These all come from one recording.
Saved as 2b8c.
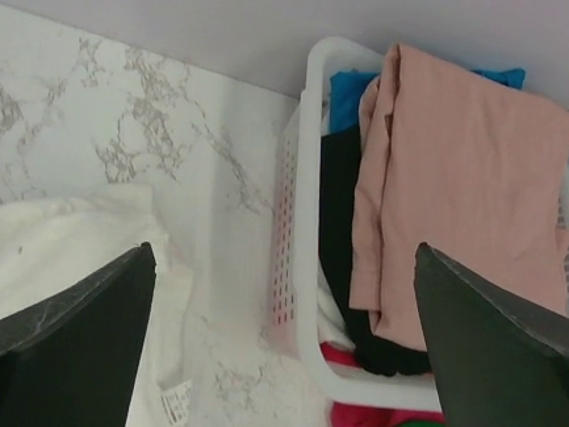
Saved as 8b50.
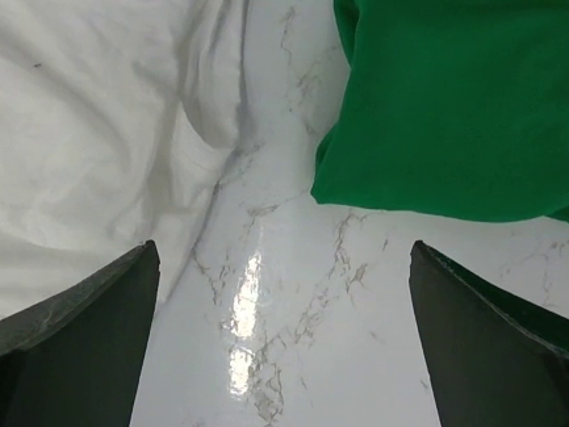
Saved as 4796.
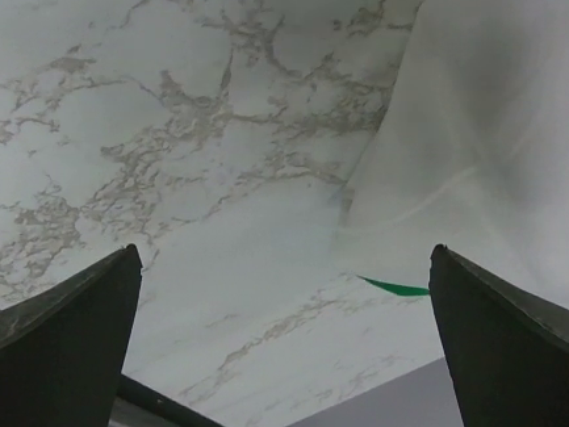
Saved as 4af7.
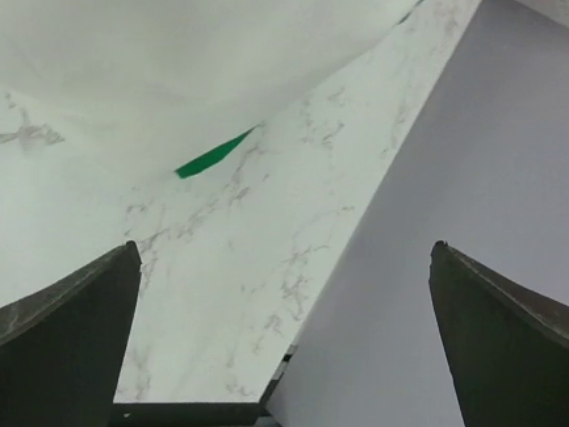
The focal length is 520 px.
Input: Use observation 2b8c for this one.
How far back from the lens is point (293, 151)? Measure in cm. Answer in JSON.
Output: {"value_cm": 40.5}
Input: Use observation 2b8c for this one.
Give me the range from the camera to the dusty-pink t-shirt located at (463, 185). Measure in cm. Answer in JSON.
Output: {"value_cm": 40.4}
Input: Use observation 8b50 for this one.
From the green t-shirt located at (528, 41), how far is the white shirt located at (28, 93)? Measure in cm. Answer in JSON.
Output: {"value_cm": 23.4}
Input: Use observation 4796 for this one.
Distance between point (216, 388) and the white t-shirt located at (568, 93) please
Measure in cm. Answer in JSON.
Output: {"value_cm": 28.8}
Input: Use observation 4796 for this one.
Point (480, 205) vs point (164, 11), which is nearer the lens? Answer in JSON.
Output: {"value": "point (164, 11)"}
